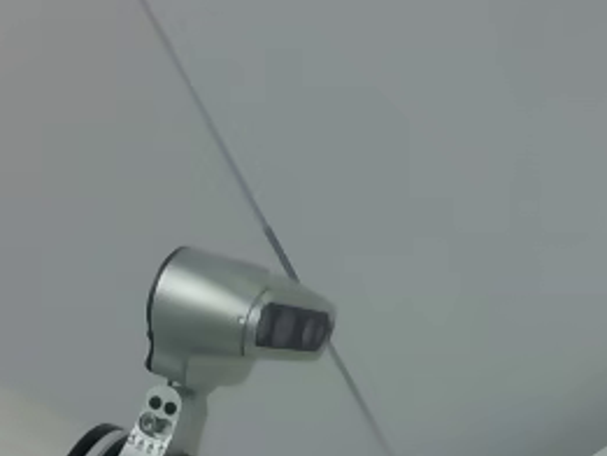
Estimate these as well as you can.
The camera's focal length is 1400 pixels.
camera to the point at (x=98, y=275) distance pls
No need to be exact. 89 centimetres.
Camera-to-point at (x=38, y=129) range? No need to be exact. 88 centimetres.
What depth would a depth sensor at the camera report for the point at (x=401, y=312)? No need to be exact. 94 centimetres.
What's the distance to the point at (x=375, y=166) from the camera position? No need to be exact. 93 centimetres.
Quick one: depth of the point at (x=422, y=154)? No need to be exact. 93 centimetres.
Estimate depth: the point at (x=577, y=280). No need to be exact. 96 centimetres.
